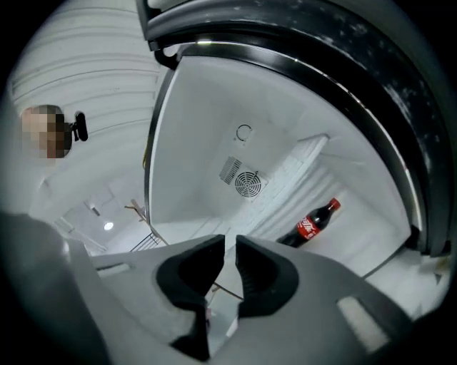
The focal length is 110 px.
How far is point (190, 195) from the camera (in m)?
0.35
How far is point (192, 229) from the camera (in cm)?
31.5
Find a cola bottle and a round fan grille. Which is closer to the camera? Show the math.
Cola bottle: pixel (314, 221), depth: about 23.1 cm
Round fan grille: pixel (247, 184), depth: about 32.7 cm
Compare the depths: 23.1 < 32.7
Closer to the camera: cola bottle
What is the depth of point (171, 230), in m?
0.28
